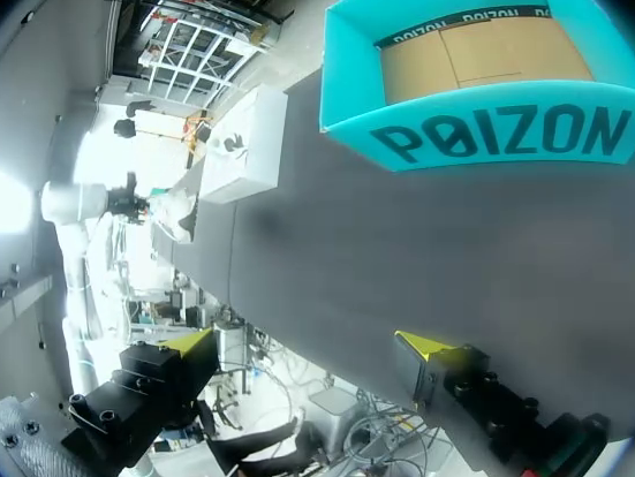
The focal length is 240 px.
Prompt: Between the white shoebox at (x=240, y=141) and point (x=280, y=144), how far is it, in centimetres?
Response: around 17.8 centimetres

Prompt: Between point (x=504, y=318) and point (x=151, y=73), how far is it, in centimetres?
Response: around 596.5 centimetres

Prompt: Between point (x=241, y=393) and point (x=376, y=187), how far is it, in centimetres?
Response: around 279.4 centimetres

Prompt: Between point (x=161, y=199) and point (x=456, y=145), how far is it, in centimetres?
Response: around 58.4 centimetres

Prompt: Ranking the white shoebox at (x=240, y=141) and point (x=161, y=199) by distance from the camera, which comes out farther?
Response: the white shoebox at (x=240, y=141)

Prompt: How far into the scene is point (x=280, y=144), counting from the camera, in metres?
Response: around 0.615 metres

